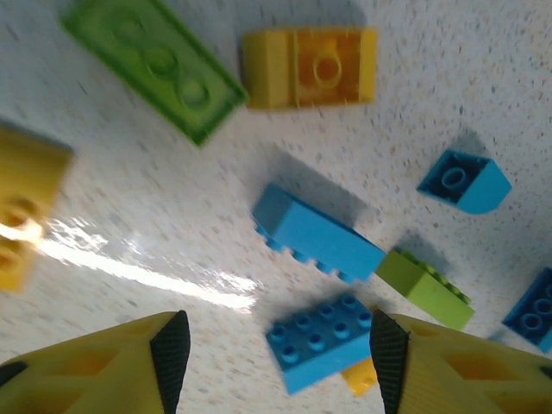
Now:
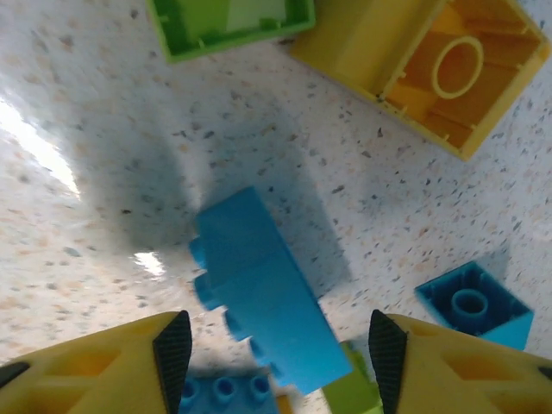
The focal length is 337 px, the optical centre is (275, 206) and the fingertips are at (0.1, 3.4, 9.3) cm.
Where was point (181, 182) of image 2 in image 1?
[233, 201]
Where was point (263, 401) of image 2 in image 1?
[355, 308]
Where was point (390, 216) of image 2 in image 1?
[362, 154]
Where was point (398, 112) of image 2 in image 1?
[310, 108]
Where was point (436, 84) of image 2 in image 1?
[320, 82]
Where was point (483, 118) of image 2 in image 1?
[359, 78]
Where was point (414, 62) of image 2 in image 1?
[303, 78]
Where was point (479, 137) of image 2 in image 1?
[368, 85]
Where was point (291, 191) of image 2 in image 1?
[292, 174]
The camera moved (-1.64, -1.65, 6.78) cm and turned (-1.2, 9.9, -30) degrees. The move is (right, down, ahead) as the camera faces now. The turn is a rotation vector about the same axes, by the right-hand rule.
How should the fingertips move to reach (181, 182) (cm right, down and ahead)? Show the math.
In image 1: (233, 201)
Lens distortion: small
Corrected for the turn = (233, 201) rotated by (1.2, -9.9, 30) degrees = (185, 158)
Disparity in y = 158 - 182 = -24 px
Pixels from centre = 158 - 206 = -48 px
Depth = (focal length * move down - pixels from centre * move ahead) / disparity = (337 * (-1.65) - (-48) * 6.78) / (-24) = (-556.05 - (-325.44)) / (-24) = -230.61 / (-24) = 9.6 cm
Right of the camera = (x - centre x) * depth / focal length = (181 - 275) * 9.6 / 337 = -2.7 cm
Down from the camera = (y - centre y) * depth / focal length = (182 - 206) * 9.6 / 337 = -0.7 cm
From the fingertips = (right, down, depth) - fingertips = (-2.7, -0.7, 9.6) - (0.1, 3.4, 9.3) = (-2.8, -4.1, 0.3) cm
Between the fingers? no
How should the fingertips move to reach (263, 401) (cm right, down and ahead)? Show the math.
In image 1: (355, 308)
Lens distortion: small
Corrected for the turn = (355, 308) rotated by (1.2, -9.9, 30) degrees = (239, 311)
Disparity in y = 311 - 401 = -90 px
Pixels from centre = 311 - 206 = 105 px
Depth = (focal length * move down - pixels from centre * move ahead) / disparity = (337 * (-1.65) - 105 * 6.78) / (-90) = (-556.05 - 711.9) / (-90) = -1267.95 / (-90) = 14.1 cm
Right of the camera = (x - centre x) * depth / focal length = (263 - 275) * 14.1 / 337 = -0.5 cm
Down from the camera = (y - centre y) * depth / focal length = (401 - 206) * 14.1 / 337 = 8.2 cm
From the fingertips = (right, down, depth) - fingertips = (-0.5, 8.2, 14.1) - (0.1, 3.4, 9.3) = (-0.6, 4.8, 4.8) cm
Between the fingers? no
